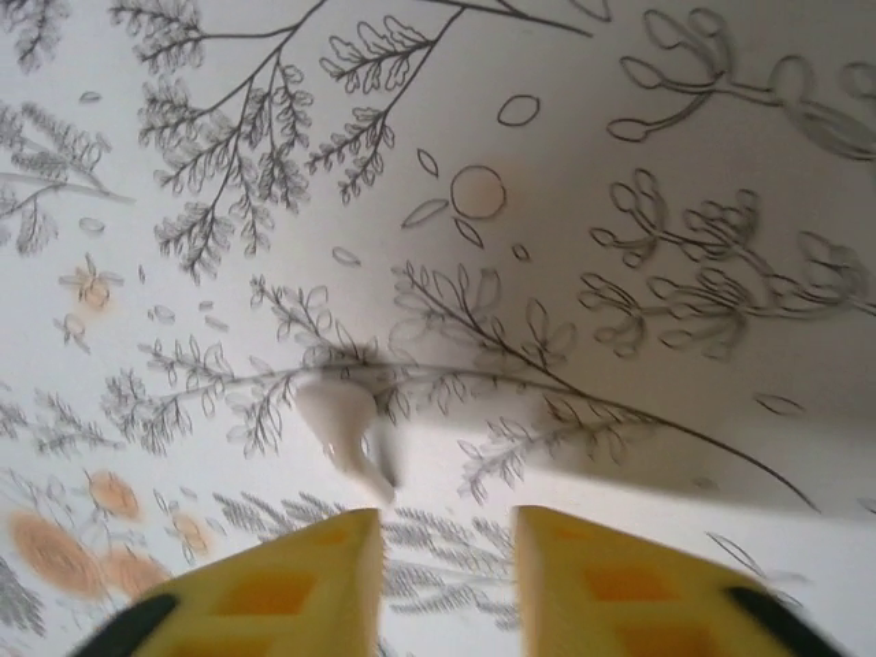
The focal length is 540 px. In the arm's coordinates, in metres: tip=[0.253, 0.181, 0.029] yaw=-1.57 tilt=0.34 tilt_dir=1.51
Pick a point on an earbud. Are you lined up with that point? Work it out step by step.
Earbud: pixel (340, 418)
Spot straight below the gripper: (477, 466)
Gap right in the picture ≈ -0.028 m
Gap up in the picture ≈ 0.008 m
Picture right, in the arm's axes = (cos(yaw), sin(yaw)) = (cos(-1.57), sin(-1.57)) = (0.001, -1.000)
Picture up, in the arm's axes = (-sin(yaw), cos(yaw)) = (1.000, 0.001)
Move = gap right · picture right + gap up · picture up = -0.028 · (0.001, -1.000) + 0.008 · (1.000, 0.001) = (0.008, 0.028) m
New position = tip + move = (0.253, 0.181) + (0.008, 0.028) = (0.261, 0.209) m
Length of the move = √(0.008² + 0.028²) = 0.029 m
Lined up (within 0.02 m)? 0.029 ≥ 0.02, so no
